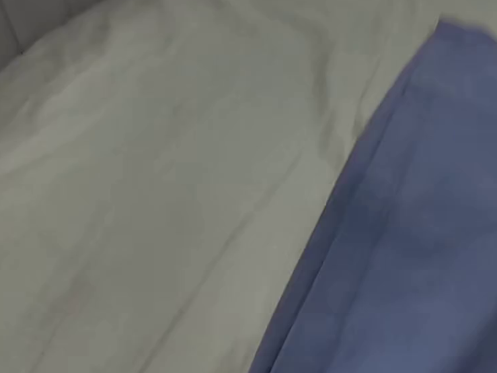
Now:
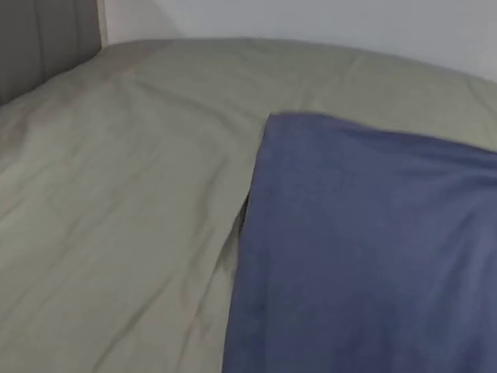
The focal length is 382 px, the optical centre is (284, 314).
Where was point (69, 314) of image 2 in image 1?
[184, 196]
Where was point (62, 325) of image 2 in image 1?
[177, 208]
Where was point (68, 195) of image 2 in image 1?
[167, 83]
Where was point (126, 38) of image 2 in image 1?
out of view
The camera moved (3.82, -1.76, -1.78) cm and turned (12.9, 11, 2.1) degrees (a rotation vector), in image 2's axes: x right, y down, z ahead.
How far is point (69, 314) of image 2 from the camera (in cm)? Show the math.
In image 1: (184, 196)
Lens distortion: too large to triangulate
Depth ≈ 21.5 cm
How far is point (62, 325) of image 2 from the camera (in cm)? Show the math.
In image 1: (177, 208)
Lens distortion: too large to triangulate
Depth ≈ 20.9 cm
